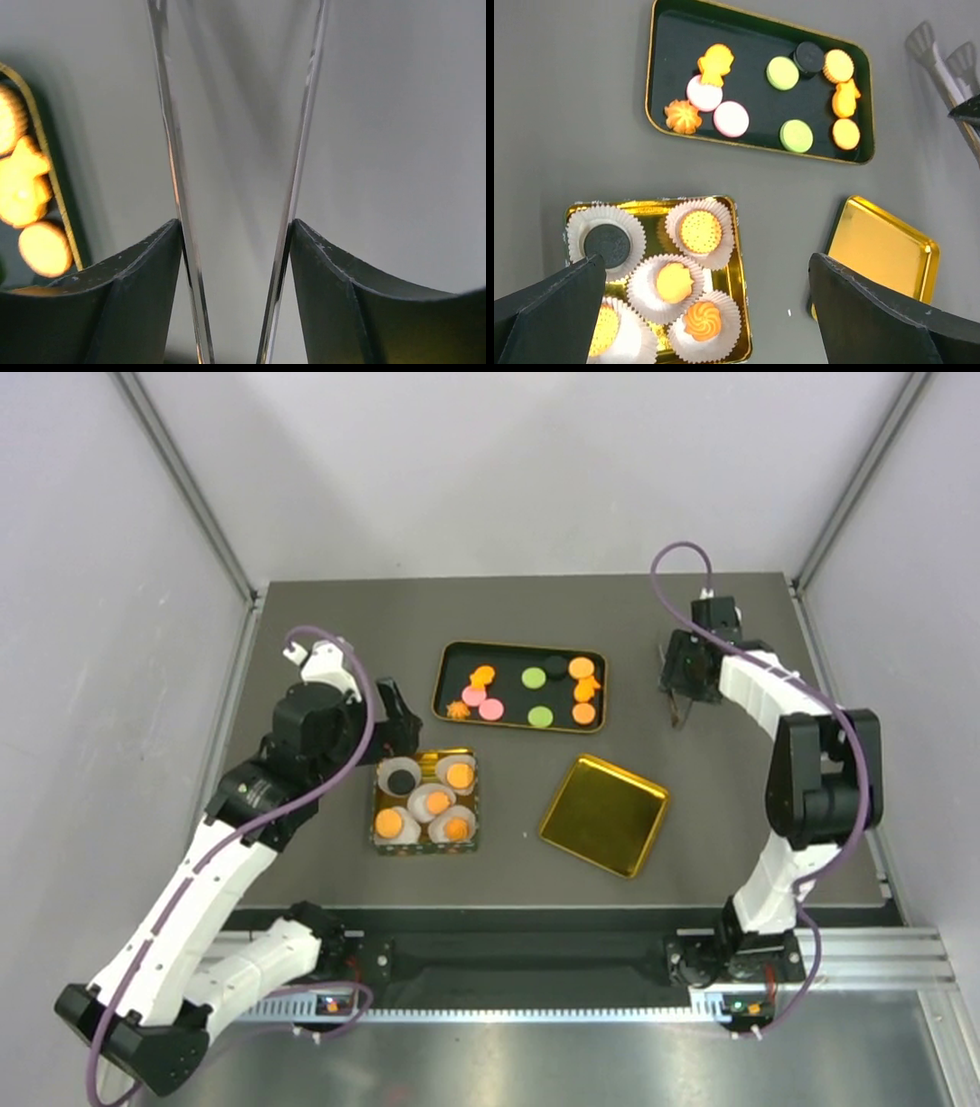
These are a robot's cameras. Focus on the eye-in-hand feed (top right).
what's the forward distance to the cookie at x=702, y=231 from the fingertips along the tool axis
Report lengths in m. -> About 0.158 meters, forward only.
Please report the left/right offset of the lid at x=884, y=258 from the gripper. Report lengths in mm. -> Just about 246 millimeters right.
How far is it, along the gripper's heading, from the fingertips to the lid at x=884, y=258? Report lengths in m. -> Approximately 0.189 meters.
